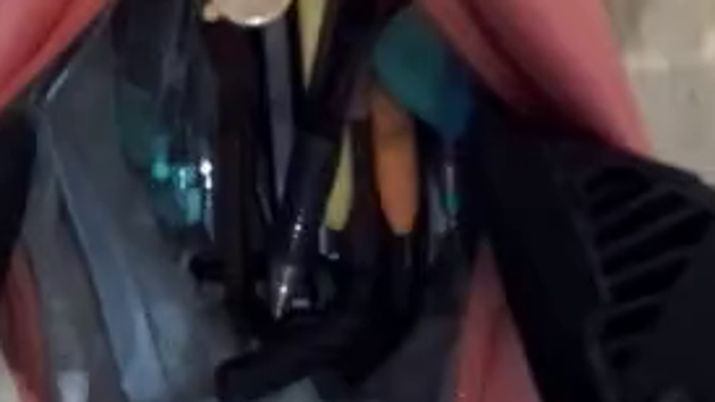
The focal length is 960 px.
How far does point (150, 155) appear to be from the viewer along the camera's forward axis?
22.2 centimetres

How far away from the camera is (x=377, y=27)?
215 millimetres

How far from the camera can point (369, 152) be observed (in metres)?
0.227

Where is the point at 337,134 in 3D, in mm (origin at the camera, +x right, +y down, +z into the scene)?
(-5, -16, 222)

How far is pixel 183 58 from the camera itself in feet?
0.715

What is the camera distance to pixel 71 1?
0.599 feet

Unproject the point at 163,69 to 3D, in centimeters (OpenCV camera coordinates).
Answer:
(-4.5, -3.1, 21.8)

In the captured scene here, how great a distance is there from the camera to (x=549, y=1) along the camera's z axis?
18.2cm

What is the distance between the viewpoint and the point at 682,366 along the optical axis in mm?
118

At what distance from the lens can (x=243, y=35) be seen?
21.7 cm

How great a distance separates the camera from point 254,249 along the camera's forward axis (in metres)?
0.234

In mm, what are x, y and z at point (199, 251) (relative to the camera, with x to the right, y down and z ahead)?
(-39, 12, 233)
